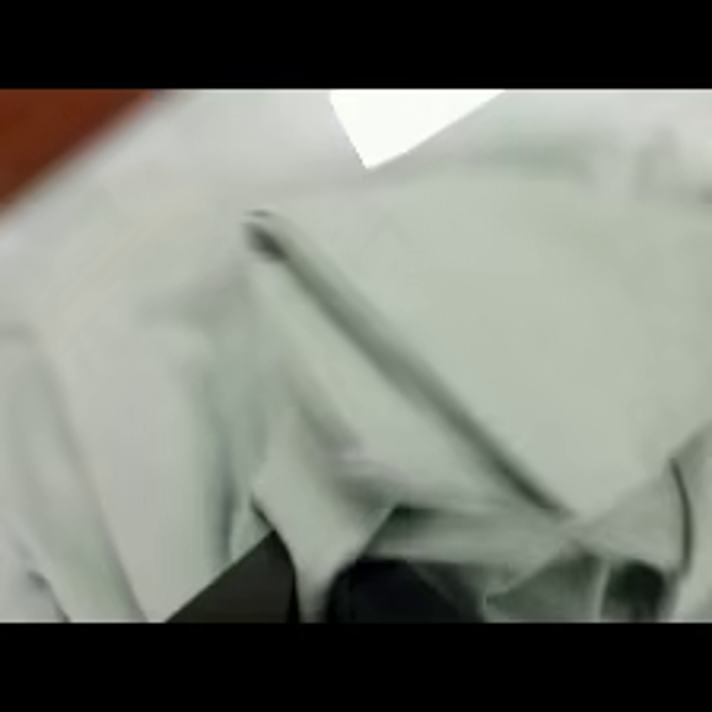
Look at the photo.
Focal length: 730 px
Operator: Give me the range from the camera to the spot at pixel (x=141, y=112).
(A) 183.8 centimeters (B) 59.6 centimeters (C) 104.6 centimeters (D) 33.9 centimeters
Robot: D
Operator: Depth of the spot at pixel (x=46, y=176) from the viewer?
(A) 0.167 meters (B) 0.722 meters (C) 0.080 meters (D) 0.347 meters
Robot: D
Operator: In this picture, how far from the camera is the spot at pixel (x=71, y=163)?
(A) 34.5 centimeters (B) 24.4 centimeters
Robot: A
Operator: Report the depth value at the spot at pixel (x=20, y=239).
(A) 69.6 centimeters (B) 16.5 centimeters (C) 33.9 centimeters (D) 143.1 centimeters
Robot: C
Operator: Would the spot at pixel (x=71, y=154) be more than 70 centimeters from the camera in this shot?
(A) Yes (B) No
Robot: B
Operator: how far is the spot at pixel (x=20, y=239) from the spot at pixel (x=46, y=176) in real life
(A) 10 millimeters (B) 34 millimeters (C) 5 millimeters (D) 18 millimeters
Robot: B
